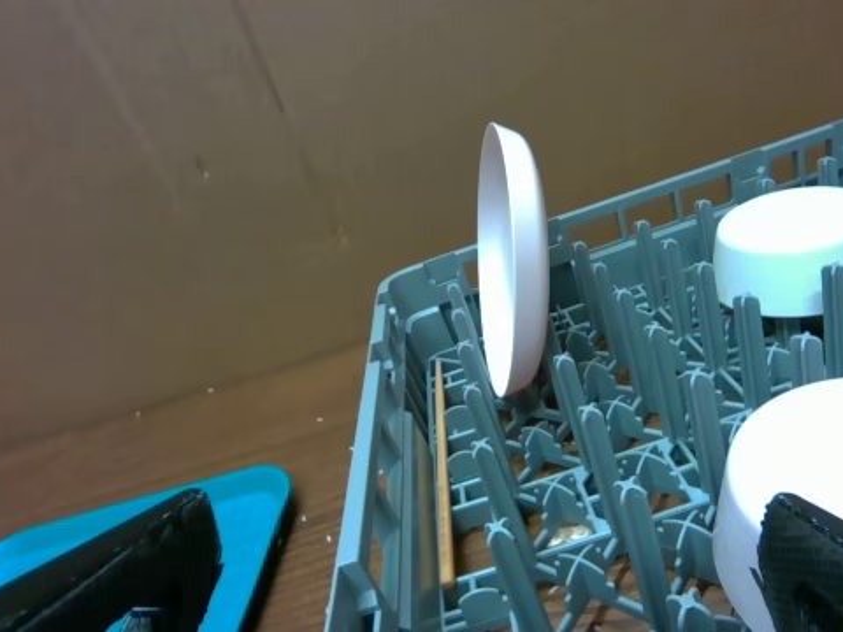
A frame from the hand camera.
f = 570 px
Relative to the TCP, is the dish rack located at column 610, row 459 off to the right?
yes

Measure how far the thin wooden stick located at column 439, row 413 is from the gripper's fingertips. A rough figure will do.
approximately 13 inches

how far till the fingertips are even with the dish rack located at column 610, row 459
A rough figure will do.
approximately 6 inches

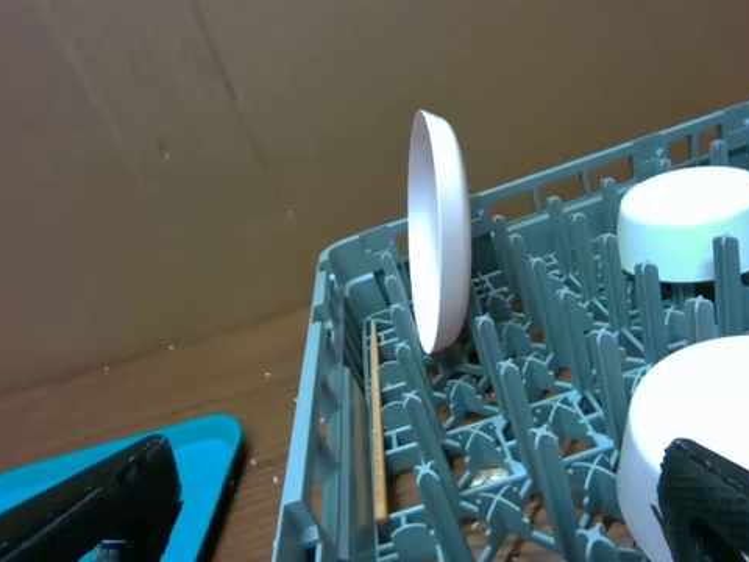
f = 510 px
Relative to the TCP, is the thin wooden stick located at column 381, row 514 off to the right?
no

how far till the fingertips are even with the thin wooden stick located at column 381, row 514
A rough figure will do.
approximately 5 inches

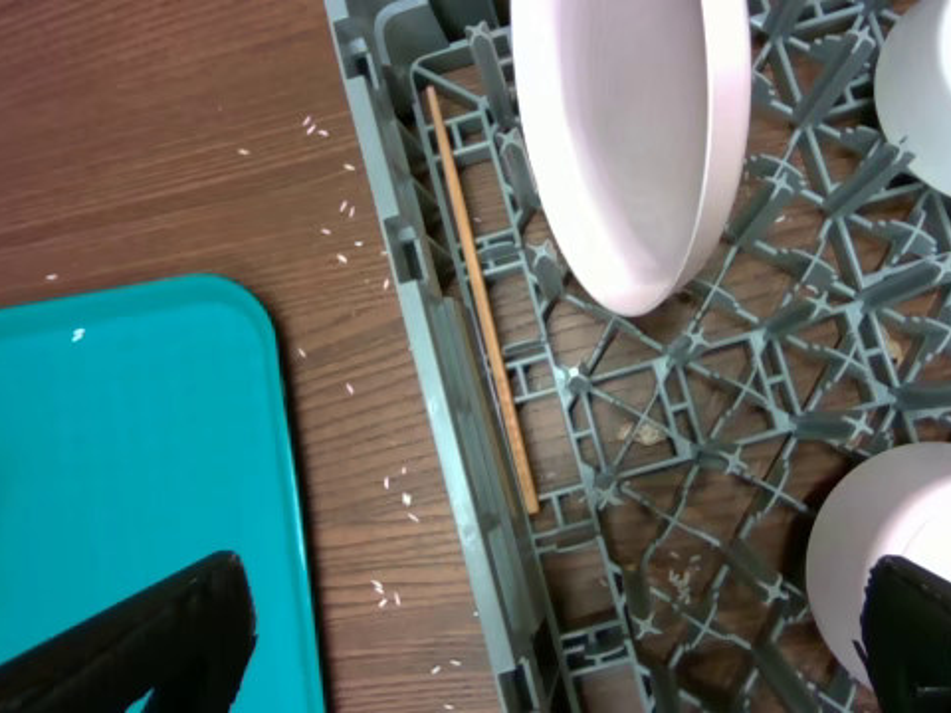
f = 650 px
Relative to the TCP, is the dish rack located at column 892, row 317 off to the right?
yes

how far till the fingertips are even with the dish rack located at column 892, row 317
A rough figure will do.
approximately 9 inches

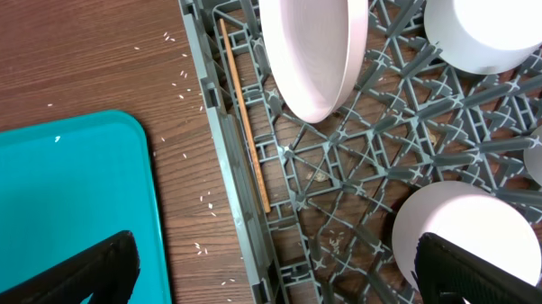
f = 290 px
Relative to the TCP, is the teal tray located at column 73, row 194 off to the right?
no

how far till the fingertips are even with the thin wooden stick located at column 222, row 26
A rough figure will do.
approximately 12 inches

